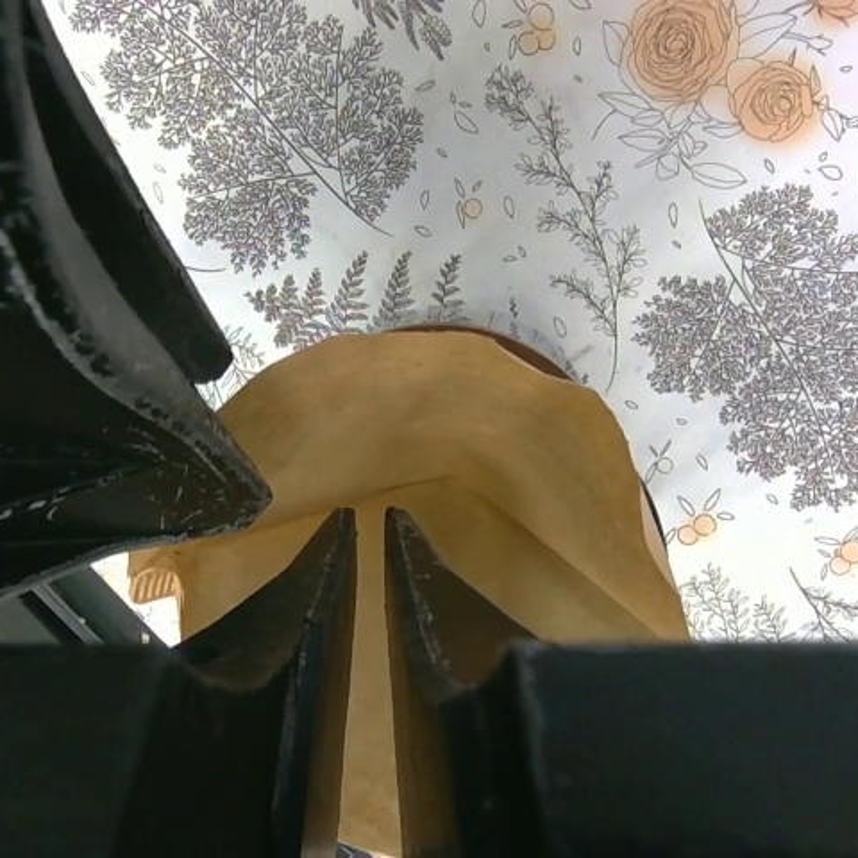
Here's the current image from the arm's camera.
Q: Fingertips to the brown paper coffee filter located at (542,544), what's the distance? Answer in millimetres. Return JSON.
A: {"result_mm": 44}
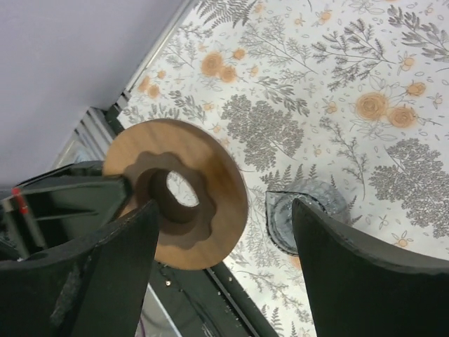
Q: Fingertips to the wooden disc located at (198,235), what's the distance? Answer in millimetres. Return JSON.
A: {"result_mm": 31}
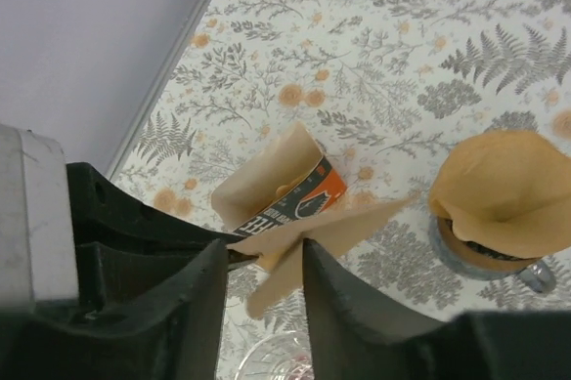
Q: Fingertips to the tan paper coffee filter located at (505,186), what's the distance? Answer in millimetres. Return JSON.
A: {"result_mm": 275}
